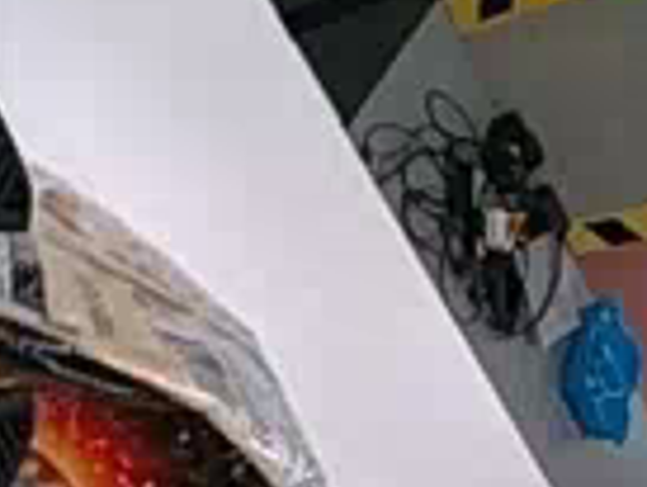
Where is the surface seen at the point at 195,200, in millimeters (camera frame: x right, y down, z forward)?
(-49, -16, 402)

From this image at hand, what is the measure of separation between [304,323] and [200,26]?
0.132 m

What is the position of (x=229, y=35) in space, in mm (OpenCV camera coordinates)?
(-39, -87, 439)

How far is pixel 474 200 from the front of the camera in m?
2.116

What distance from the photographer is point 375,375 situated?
48.4 centimetres

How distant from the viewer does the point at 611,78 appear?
87.64 inches

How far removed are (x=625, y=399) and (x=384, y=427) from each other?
81.37 inches

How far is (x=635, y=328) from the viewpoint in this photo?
2783 mm

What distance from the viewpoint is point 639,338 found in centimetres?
279.7

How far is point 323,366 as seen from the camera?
17.95 inches

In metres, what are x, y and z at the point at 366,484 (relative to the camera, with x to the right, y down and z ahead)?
(0.020, 0.111, 0.466)

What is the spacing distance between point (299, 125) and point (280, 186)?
38 mm

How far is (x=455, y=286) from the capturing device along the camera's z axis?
6.632 ft

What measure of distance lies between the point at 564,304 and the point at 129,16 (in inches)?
81.86

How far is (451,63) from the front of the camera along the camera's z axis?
2239 millimetres

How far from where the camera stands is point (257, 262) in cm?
42.8
